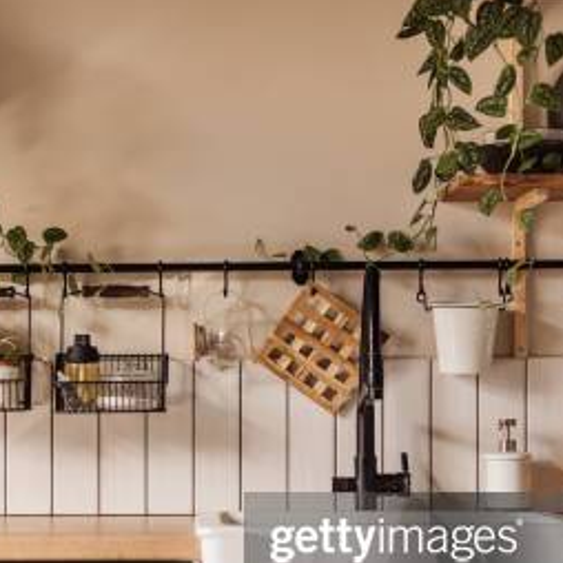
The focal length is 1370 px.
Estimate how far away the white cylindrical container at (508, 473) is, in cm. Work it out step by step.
Opposite edges: (480, 472), (530, 472)
Actual size: about 10.5 cm
Size in pixels = 530 - 480 = 50 px
Distance from the camera = focal length * actual size / size in pixels = 1370 * 10.5 / 50 = 287.7 cm
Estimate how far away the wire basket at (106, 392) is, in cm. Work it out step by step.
Opposite edges: (50, 383), (168, 383)
Actual size: about 24.8 cm
Size in pixels = 168 - 50 = 118 px
Distance from the camera = focal length * actual size / size in pixels = 1370 * 24.8 / 118 = 287.9 cm
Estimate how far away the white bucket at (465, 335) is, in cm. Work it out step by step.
Opposite edges: (464, 303), (464, 376)
Actual size: about 15.2 cm
Size in pixels = 376 - 303 = 73 px
Distance from the camera = focal length * actual size / size in pixels = 1370 * 15.2 / 73 = 285.3 cm
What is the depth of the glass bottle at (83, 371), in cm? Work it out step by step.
Opposite edges: (82, 333), (82, 408)
Actual size: about 15.7 cm
Size in pixels = 408 - 333 = 75 px
Distance from the camera = focal length * actual size / size in pixels = 1370 * 15.7 / 75 = 286.8 cm
